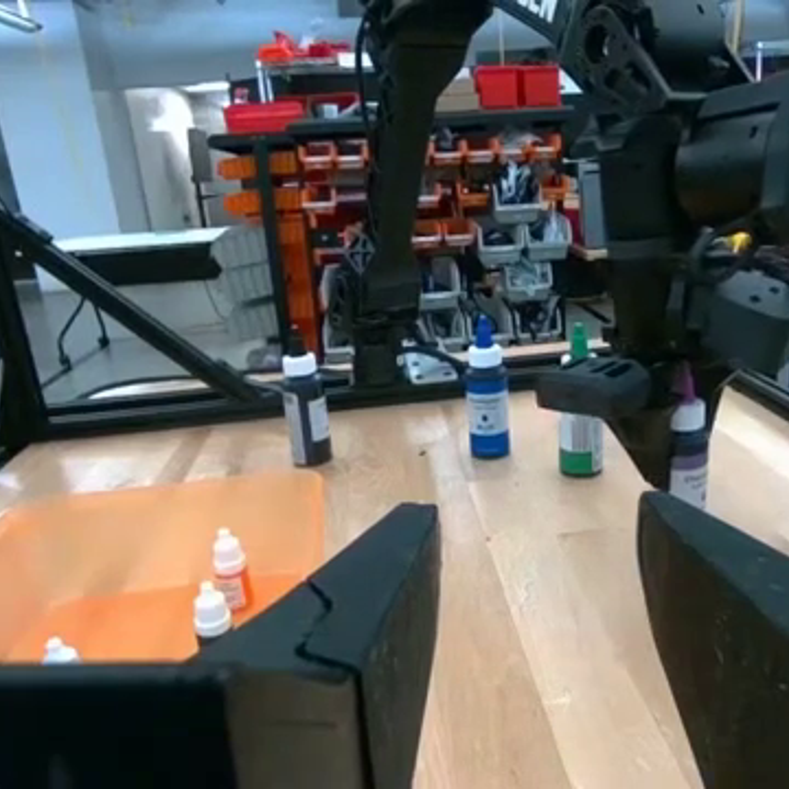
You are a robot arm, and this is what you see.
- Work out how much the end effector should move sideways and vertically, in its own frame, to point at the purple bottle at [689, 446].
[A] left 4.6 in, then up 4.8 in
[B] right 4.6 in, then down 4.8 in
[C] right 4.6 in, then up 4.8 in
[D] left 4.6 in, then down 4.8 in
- B
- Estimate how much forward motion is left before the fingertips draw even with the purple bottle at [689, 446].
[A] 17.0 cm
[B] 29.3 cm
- B
